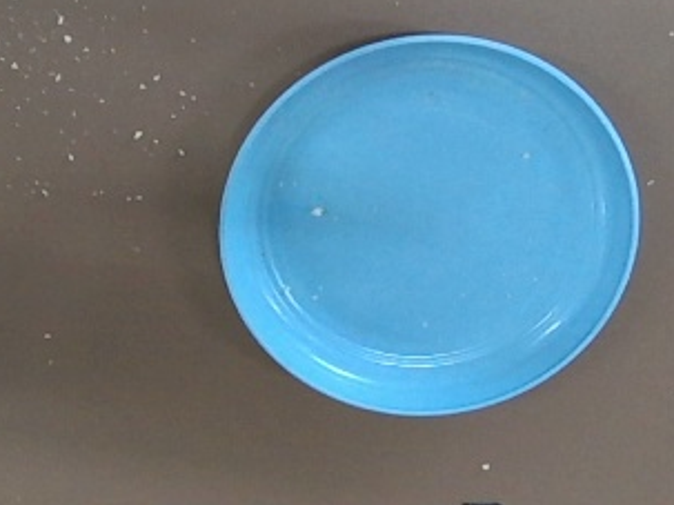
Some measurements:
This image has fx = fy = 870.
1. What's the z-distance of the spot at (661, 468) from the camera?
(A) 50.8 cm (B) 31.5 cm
A
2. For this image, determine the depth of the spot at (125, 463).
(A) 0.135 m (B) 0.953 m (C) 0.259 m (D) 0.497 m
D
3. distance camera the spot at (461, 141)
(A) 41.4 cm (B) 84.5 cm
A
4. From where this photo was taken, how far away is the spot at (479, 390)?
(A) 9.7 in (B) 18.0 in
B
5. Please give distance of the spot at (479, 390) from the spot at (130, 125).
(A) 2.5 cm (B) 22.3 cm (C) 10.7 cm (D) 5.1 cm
B
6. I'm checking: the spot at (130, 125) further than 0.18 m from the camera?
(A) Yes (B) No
A
